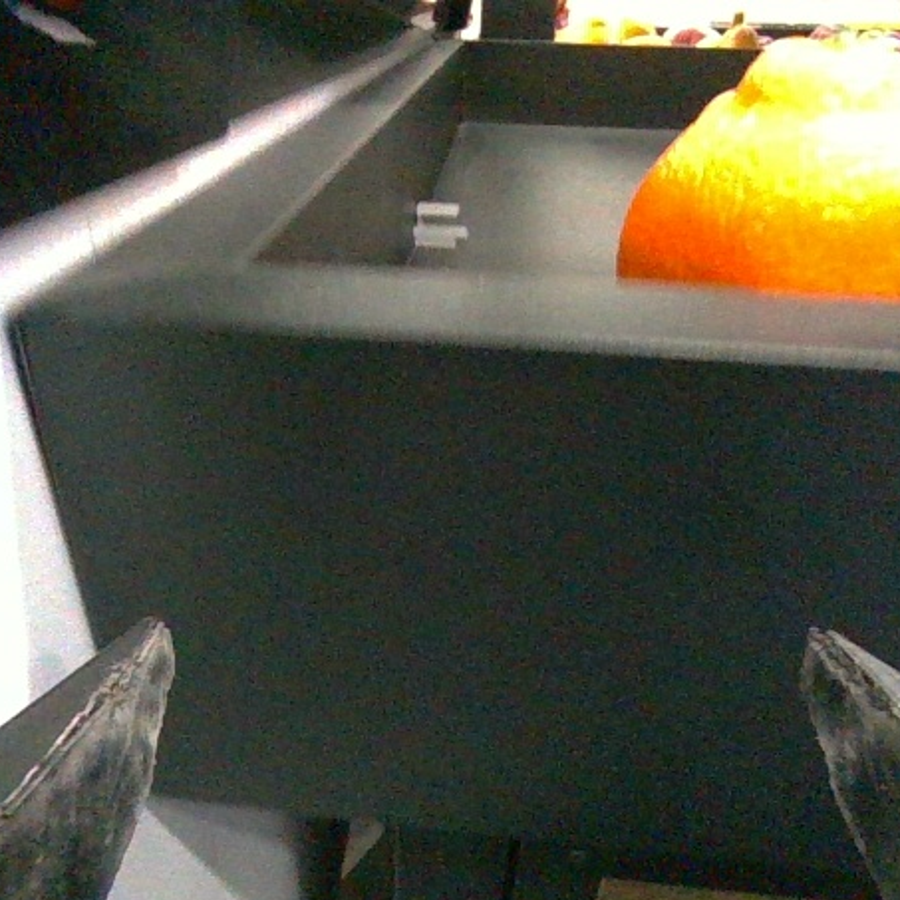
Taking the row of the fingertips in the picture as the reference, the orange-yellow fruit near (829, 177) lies above it.
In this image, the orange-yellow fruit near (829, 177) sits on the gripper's right.
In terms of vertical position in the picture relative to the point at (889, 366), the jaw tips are further down.
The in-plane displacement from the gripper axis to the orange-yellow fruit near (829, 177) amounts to 8cm to the right and 4cm up.
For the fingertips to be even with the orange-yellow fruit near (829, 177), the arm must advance 10cm.
